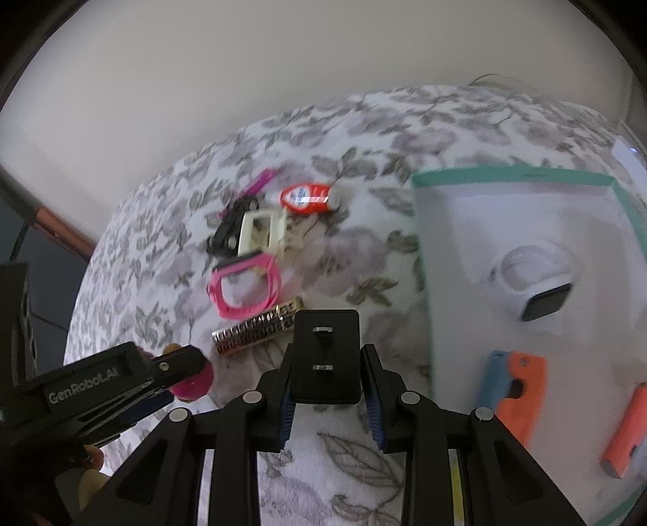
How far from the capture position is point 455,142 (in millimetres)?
199

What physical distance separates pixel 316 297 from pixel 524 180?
0.198 meters

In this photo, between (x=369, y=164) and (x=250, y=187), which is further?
(x=250, y=187)

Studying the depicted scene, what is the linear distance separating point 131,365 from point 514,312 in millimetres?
208

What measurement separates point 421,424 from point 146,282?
0.367 m

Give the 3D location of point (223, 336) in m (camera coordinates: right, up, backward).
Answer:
(-0.080, -0.040, -0.178)

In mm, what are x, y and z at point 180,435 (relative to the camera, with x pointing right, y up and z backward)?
(-42, -43, -52)

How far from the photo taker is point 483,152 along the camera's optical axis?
0.183 metres

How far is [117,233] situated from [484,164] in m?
0.715

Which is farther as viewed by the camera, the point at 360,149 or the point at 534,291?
the point at 360,149

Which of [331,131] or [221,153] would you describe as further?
[221,153]

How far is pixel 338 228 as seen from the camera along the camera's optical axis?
20.3cm

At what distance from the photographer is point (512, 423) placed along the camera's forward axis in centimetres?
8.8

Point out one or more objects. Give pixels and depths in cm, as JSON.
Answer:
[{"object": "teal-rimmed tray", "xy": [514, 176], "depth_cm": 14.3}, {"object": "black plug adapter", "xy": [326, 356], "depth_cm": 9.0}]

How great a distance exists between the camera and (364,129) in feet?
0.816

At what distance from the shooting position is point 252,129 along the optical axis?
0.352m

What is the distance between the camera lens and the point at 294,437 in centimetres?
14.7

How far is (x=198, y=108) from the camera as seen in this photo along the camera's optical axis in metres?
0.347
